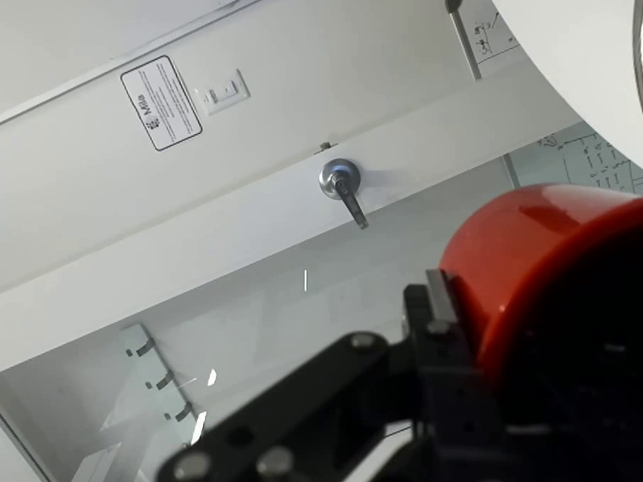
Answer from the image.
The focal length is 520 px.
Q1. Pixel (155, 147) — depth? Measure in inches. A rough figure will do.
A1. 57 in

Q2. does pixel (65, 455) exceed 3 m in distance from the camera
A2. no

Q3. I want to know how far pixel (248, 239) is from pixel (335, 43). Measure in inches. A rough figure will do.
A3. 22 in

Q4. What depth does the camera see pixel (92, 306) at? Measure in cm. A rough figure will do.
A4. 138 cm

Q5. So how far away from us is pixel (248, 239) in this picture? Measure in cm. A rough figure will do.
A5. 131 cm

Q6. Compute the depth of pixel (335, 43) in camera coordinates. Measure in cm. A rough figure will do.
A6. 137 cm

